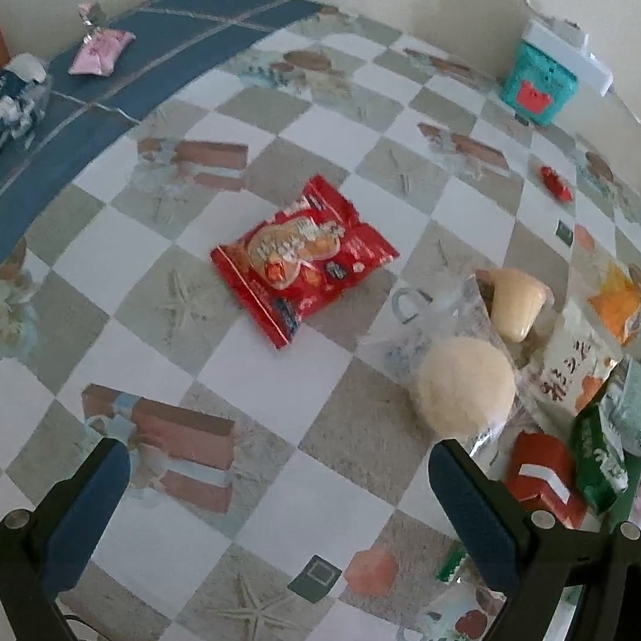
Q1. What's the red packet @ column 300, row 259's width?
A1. 8.4 cm

